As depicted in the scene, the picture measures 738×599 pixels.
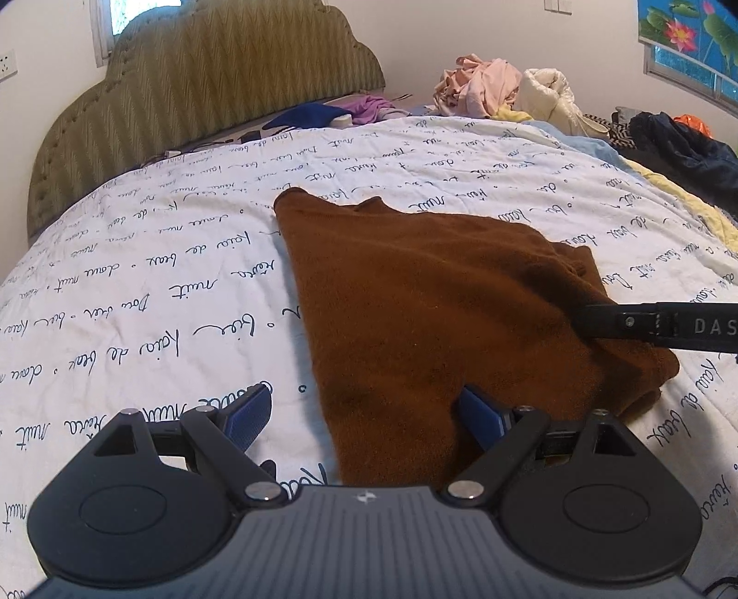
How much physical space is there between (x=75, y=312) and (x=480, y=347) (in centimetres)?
35.6

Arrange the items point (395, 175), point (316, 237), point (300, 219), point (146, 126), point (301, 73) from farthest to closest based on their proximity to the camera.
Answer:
1. point (301, 73)
2. point (146, 126)
3. point (395, 175)
4. point (300, 219)
5. point (316, 237)

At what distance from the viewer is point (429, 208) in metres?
0.374

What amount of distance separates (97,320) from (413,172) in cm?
43.3

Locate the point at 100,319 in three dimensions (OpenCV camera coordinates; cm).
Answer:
(-24.2, 1.2, 24.7)

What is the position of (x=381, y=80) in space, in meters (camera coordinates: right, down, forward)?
(0.109, -1.522, 1.973)

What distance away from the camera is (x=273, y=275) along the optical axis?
28.5 cm

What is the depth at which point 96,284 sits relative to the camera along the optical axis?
28.1cm

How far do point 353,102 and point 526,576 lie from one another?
4.282ft

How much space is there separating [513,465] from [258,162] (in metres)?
0.581

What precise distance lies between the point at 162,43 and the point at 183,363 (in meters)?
1.175

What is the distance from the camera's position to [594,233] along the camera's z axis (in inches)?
12.65

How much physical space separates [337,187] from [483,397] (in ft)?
1.220

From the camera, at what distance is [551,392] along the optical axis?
15.1 centimetres

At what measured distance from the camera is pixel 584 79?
4.577ft

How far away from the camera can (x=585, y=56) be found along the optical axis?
4.276ft

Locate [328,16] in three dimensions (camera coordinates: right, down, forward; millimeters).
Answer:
(-194, -1514, 1322)

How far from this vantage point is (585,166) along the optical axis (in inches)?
17.73

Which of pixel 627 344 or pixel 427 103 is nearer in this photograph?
pixel 627 344

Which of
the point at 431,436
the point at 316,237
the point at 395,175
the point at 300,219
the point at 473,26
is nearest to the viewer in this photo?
the point at 431,436

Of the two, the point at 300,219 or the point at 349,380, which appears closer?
the point at 349,380

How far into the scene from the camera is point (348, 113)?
102.5 centimetres

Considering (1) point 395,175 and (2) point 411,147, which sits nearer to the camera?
(1) point 395,175
